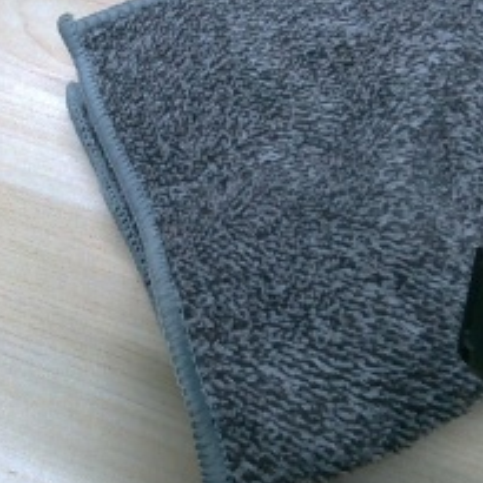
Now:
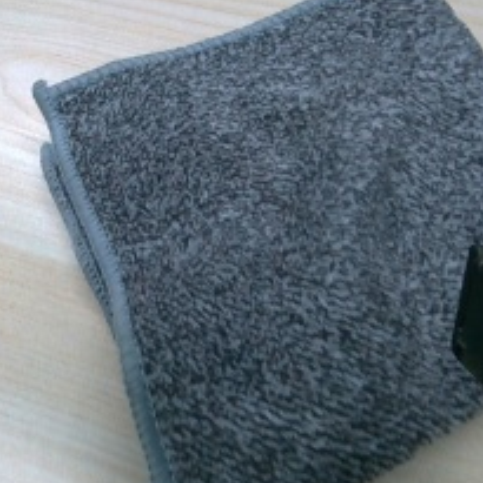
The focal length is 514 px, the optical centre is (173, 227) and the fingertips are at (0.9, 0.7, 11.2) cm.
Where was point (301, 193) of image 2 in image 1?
[349, 134]
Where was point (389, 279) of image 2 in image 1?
[446, 224]
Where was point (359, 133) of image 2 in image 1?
[414, 68]
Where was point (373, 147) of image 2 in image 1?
[429, 83]
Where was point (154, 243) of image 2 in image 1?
[189, 186]
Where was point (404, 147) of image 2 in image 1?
[461, 85]
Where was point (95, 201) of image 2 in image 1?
[125, 141]
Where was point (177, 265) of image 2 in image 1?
[216, 206]
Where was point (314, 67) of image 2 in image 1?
[362, 1]
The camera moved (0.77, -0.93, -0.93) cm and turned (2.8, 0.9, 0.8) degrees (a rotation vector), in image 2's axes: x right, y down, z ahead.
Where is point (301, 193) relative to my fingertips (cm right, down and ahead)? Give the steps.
In image 1: (349, 134)
Lens distortion: small
With the camera's turn undone = (349, 134) rotated by (-2.8, -0.9, -0.8) degrees = (338, 158)
Disparity in x = 338 - 301 = 37 px
Pixels from centre = 338 - 173 = 165 px
Depth = (focal length * move right - pixels from centre * move ahead) / disparity = (514 * 0.77 - 165 * (-0.93)) / 37 = (395.78 - (-153.45)) / 37 = 549.23 / 37 = 14.8 cm
Right of the camera = (x - centre x) * depth / focal length = (301 - 173) * 14.8 / 514 = 3.7 cm
Down from the camera = (y - centre y) * depth / focal length = (193 - 227) * 14.8 / 514 = -1.0 cm
Offset = (right, down, depth) - fingertips = (3.7, -1.0, 14.8) - (0.9, 0.7, 11.2) = (2.8, -1.7, 3.6) cm
Would closing now pinch that exact spot? no
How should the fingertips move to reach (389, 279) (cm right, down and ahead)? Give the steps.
In image 1: (446, 224)
Lens distortion: small
With the camera's turn undone = (446, 224) rotated by (-2.8, -0.9, -0.8) degrees = (436, 245)
Disparity in x = 436 - 389 = 47 px
Pixels from centre = 436 - 173 = 263 px
Depth = (focal length * move right - pixels from centre * move ahead) / disparity = (514 * 0.77 - 263 * (-0.93)) / 47 = (395.78 - (-244.59)) / 47 = 640.37 / 47 = 13.6 cm
Right of the camera = (x - centre x) * depth / focal length = (389 - 173) * 13.6 / 514 = 5.7 cm
Down from the camera = (y - centre y) * depth / focal length = (279 - 227) * 13.6 / 514 = 1.4 cm
Offset = (right, down, depth) - fingertips = (5.7, 1.4, 13.6) - (0.9, 0.7, 11.2) = (4.8, 0.7, 2.4) cm
Would closing now pinch that exact spot? no
